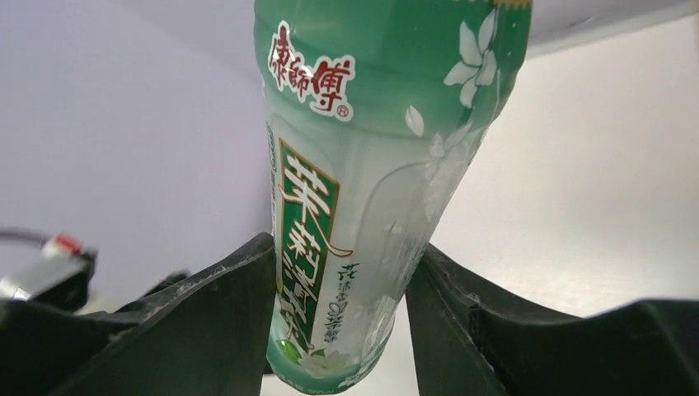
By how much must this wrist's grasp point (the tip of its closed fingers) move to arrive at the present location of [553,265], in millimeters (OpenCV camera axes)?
(275, 72, 316)

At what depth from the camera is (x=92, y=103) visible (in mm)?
691

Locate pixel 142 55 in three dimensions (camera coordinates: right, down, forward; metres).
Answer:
(-0.438, -0.302, 0.755)

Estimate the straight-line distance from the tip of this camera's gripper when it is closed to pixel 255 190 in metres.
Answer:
0.825

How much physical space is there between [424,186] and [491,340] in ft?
0.118

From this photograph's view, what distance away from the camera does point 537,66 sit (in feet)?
1.873

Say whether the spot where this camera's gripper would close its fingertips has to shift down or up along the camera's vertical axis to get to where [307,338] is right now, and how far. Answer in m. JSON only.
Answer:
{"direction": "down", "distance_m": 0.029}

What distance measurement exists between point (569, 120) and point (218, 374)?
1.890 ft

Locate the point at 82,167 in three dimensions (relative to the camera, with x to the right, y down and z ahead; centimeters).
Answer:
(-51.1, -5.5, 67.9)

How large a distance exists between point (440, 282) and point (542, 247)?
45.9 centimetres

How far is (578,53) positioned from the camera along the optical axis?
533 mm

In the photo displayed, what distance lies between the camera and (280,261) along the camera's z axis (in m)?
0.109

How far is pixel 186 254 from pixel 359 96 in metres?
0.845

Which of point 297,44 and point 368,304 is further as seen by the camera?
point 368,304

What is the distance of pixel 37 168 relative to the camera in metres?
0.633

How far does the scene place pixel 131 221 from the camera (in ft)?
2.417

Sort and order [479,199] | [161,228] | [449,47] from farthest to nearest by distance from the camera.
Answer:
[161,228] > [479,199] > [449,47]

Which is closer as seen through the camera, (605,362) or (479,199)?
(605,362)

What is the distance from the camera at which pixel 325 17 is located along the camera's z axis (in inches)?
2.54

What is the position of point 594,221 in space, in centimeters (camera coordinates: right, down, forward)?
(31.7, 3.2, 45.0)

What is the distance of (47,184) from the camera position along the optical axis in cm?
64.2

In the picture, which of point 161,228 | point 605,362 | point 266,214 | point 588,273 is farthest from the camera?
point 266,214

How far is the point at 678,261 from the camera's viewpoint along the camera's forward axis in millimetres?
385

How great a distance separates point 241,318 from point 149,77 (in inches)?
32.72

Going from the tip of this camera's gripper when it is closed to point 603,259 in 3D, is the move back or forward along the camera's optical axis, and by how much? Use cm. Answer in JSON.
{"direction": "forward", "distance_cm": 28.1}

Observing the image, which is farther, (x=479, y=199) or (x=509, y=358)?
(x=479, y=199)
